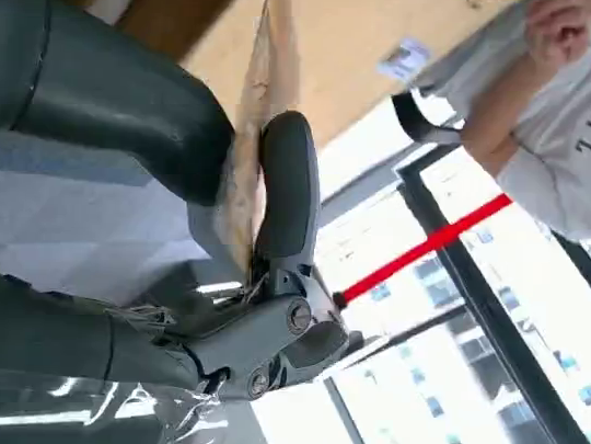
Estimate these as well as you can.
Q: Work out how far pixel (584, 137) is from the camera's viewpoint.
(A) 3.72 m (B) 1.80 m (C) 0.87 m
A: C
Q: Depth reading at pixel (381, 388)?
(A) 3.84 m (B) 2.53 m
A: A
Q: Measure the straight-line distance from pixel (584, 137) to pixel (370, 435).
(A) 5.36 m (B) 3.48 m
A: B
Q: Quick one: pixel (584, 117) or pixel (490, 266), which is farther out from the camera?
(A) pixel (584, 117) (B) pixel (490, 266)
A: B
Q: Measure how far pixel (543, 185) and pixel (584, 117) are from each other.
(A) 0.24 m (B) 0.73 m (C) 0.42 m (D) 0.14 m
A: D
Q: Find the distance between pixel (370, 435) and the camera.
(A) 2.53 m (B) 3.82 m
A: B
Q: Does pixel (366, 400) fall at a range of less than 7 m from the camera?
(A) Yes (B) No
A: A
